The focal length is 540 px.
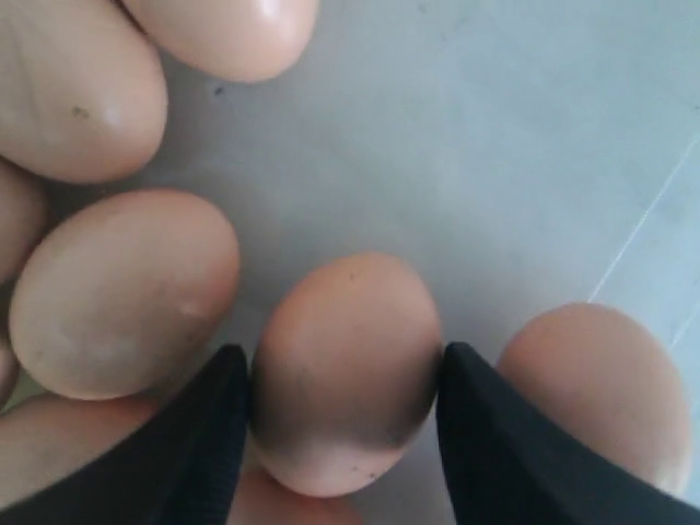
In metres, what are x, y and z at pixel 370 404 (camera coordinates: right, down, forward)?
(0.004, 0.031, 0.103)

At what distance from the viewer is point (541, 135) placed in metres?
0.138

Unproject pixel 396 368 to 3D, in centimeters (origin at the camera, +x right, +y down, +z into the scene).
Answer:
(0.9, 2.5, 10.5)

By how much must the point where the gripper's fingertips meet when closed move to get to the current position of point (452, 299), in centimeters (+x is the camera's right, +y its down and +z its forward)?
(2.9, -1.6, 2.5)

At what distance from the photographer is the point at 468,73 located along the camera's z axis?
13.7 cm

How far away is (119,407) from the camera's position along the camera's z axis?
12.8 cm

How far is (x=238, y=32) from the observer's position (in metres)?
0.102

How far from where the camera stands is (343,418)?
0.103 meters

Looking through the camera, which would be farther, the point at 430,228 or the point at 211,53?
the point at 430,228

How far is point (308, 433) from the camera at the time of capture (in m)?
0.103

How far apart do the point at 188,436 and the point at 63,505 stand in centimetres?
2.0

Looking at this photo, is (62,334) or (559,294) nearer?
(62,334)

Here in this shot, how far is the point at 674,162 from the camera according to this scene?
0.137 meters

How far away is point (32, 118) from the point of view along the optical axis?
0.101 metres

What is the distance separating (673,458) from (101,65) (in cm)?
13.0

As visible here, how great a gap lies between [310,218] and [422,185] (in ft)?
0.102

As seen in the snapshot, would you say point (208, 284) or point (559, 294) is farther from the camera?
point (559, 294)

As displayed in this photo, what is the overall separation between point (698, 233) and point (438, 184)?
6.7 centimetres

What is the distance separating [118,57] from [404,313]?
2.95 inches

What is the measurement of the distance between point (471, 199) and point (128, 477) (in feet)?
0.336

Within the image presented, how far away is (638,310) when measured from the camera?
0.468 feet

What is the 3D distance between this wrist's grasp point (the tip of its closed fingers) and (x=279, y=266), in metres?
0.041

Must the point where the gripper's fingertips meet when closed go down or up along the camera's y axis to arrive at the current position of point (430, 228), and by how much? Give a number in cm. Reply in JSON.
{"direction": "up", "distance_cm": 3.5}

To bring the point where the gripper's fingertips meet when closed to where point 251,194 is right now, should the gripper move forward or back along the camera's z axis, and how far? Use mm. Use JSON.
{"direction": "forward", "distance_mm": 24}

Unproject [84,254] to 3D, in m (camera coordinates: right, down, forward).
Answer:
(-0.053, 0.003, 0.109)
